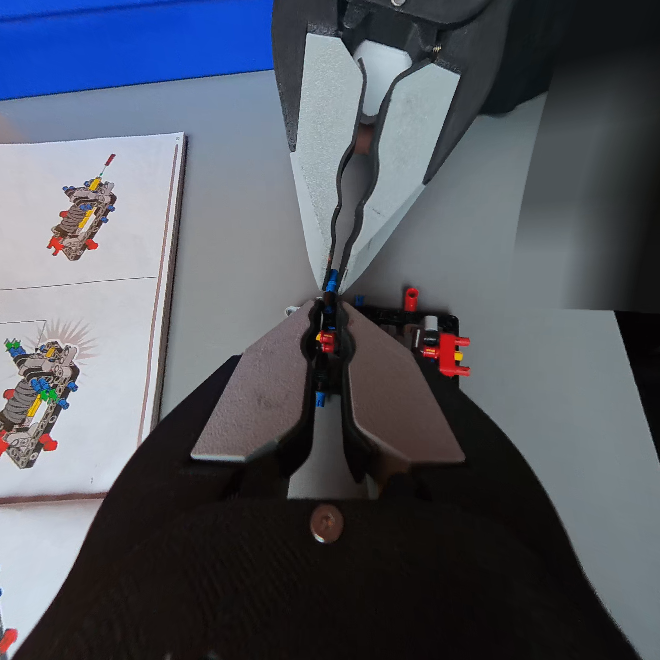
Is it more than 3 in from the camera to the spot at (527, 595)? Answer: Nope
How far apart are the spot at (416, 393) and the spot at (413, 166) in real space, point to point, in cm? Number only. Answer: 10.0
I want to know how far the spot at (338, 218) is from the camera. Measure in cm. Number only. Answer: 20.3
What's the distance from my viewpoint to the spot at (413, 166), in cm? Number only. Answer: 12.2
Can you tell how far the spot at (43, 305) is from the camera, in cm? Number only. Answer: 18.3
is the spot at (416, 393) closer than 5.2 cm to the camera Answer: Nope
